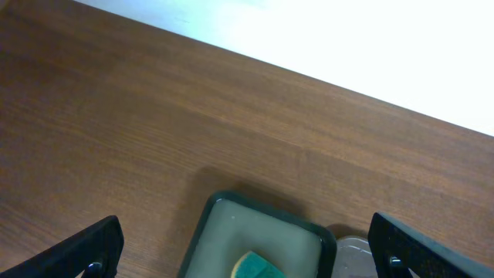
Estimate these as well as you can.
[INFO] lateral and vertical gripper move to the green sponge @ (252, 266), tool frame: 7 mm to the right, 223 mm down
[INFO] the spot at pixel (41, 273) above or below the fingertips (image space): below
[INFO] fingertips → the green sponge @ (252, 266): 269 mm
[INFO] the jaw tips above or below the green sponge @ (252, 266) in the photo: above
